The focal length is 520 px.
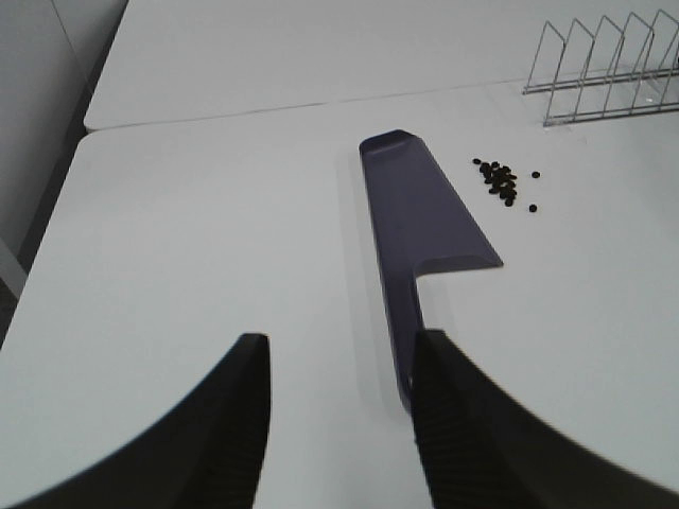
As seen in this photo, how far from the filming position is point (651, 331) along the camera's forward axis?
0.346 meters

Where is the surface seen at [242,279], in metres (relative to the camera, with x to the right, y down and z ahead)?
(-0.073, 0.037, 0.401)

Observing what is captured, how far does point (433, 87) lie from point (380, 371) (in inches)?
12.75

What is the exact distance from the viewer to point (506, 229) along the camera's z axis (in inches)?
16.17

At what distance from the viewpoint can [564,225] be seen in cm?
41.0

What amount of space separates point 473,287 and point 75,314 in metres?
0.293

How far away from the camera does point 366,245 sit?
41.3 cm

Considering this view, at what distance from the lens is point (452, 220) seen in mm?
412

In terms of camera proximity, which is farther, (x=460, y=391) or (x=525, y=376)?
(x=525, y=376)

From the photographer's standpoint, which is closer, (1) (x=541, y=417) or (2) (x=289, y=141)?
(1) (x=541, y=417)

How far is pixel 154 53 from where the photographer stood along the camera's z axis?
2.045 feet

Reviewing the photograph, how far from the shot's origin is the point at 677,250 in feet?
1.274

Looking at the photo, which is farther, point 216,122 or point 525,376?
point 216,122

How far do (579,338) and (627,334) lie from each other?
0.103 feet

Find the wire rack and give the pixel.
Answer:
(605, 63)

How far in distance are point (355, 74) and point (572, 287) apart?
0.323 meters

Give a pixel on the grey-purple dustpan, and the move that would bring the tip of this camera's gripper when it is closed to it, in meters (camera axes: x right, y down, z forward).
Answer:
(419, 207), offset (0.066, -0.051, 0.301)

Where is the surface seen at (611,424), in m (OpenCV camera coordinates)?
(0.160, 0.113, 0.309)

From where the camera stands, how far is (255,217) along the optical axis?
44.2cm
